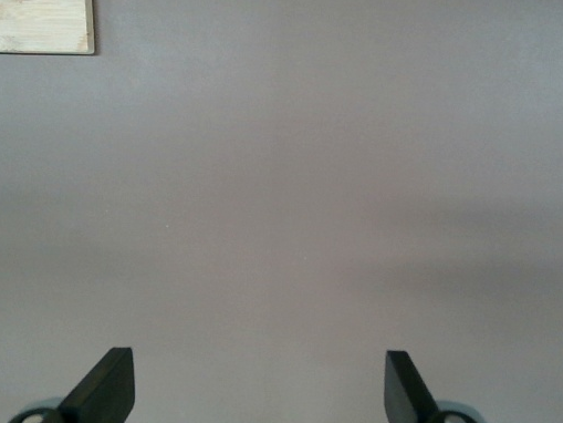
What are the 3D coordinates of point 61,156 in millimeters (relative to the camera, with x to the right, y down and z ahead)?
(-292, -73, 572)

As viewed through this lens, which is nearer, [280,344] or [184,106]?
[184,106]

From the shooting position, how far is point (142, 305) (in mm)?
616

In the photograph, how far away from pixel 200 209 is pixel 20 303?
310 millimetres

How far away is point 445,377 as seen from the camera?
60.8cm

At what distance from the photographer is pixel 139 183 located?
573 millimetres

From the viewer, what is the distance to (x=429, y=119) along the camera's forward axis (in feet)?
1.719

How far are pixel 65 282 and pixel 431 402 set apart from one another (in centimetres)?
61.2

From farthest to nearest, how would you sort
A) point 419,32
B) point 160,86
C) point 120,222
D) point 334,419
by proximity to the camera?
point 334,419 > point 120,222 > point 160,86 > point 419,32

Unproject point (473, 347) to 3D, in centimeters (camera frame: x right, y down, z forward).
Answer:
(27.0, 19.0, 59.3)

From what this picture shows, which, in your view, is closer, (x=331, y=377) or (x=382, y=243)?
(x=382, y=243)

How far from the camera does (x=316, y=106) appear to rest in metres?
0.531

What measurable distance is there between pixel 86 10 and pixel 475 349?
674 mm

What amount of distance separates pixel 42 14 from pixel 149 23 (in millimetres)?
130

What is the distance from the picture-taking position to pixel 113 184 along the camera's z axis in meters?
0.576

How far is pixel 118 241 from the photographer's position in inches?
23.44

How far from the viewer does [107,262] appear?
60.4 cm

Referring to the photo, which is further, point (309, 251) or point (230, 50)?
point (309, 251)

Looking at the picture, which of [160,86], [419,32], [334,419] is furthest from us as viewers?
[334,419]

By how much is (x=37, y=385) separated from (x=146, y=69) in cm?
50.5

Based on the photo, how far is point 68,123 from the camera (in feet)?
1.839

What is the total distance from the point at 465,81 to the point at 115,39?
17.07 inches

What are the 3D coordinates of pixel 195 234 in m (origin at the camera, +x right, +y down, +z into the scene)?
(-0.116, 0.030, 0.584)
